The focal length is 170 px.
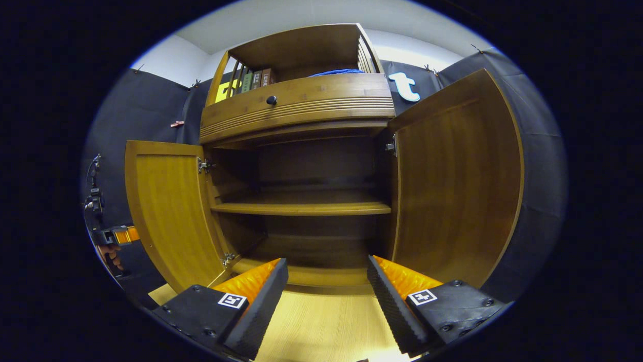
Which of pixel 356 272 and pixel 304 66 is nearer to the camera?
pixel 356 272

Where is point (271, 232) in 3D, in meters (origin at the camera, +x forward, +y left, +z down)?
(0.311, 0.104, 0.120)

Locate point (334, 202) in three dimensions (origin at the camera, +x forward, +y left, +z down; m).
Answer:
(0.185, -0.015, 0.027)

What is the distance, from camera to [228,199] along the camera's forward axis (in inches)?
8.29

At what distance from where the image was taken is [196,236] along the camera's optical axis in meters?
0.138

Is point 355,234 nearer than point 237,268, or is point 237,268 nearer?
point 237,268

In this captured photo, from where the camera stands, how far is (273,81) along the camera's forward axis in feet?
0.862

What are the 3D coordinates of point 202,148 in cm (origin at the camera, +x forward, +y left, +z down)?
(16.1, 14.6, -4.7)

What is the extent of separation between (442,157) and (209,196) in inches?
9.13

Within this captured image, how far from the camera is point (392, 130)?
0.125m

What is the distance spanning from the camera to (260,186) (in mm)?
300

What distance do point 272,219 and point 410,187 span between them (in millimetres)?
271

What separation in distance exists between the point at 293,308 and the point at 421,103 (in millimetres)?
269

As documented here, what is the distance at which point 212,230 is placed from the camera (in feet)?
0.549

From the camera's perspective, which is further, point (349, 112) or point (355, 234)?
point (355, 234)

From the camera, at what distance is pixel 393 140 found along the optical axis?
4.84 inches

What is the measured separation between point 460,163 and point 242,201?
23.8cm

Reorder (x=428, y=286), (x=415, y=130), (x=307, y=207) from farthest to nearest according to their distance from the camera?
(x=307, y=207), (x=415, y=130), (x=428, y=286)

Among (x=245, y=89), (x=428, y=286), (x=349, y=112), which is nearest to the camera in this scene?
(x=428, y=286)

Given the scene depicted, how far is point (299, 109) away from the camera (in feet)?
0.448

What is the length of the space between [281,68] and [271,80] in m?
0.070

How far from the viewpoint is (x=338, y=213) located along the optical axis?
15.0 cm

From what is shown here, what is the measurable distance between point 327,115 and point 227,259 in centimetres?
23.9
